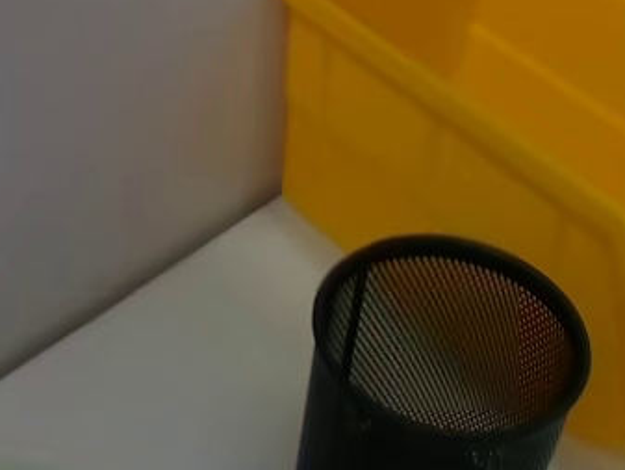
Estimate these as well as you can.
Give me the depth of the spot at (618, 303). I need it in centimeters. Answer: I'd say 37.2 cm.
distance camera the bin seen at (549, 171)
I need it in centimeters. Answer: Around 37.1 cm.
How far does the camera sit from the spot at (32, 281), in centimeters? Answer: The depth is 43.0 cm.
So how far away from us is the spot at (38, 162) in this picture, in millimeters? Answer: About 400 mm.
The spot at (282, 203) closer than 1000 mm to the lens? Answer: Yes
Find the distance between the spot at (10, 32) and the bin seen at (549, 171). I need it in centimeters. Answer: roughly 17.7 cm
